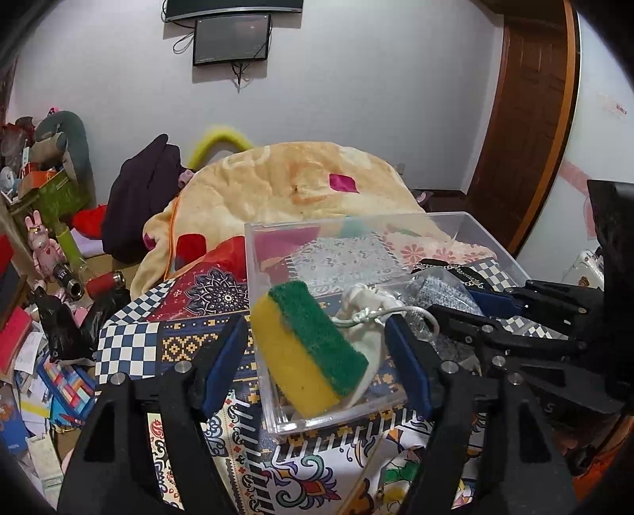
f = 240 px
Estimate the distance from the camera to the surface at x=323, y=193. In inches, please.
24.0 in
Estimate the distance from the camera to the surface at x=478, y=180. In inches, please.
72.8 in
Estimate the distance from the camera to the surface at x=161, y=200. In inches, please.
22.3 in
Estimate the distance from the camera to the surface at x=305, y=412. In inches, please.
3.8 in
Estimate the distance from the camera to the surface at x=386, y=76. In inches, please.
47.6 in
Estimate the distance from the camera to the surface at x=220, y=191. In inches, please.
23.9 in
Roughly how far is the surface at x=264, y=426 from the surface at x=220, y=191 in the actual scene? In inches, please.
23.5 in
